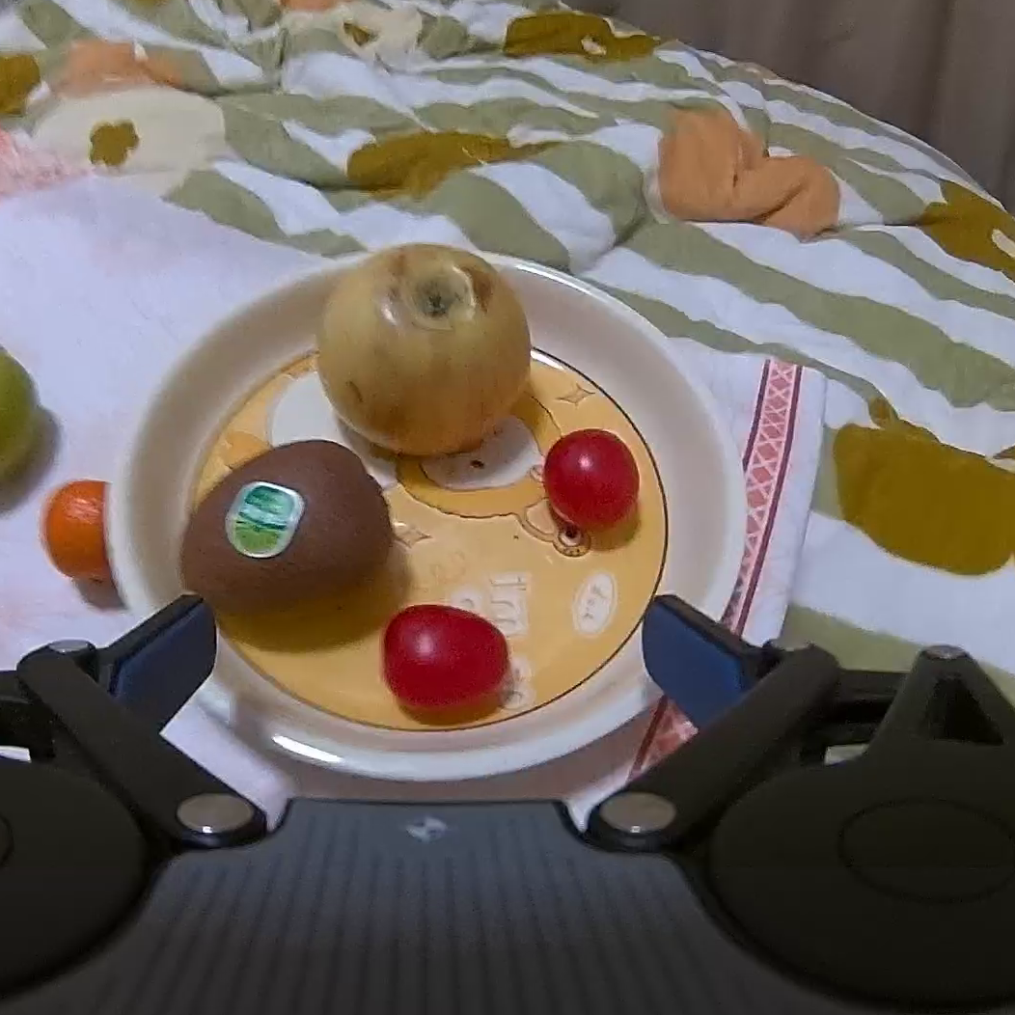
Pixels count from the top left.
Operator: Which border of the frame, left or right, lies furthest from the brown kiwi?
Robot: right
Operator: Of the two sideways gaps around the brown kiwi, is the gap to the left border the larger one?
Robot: no
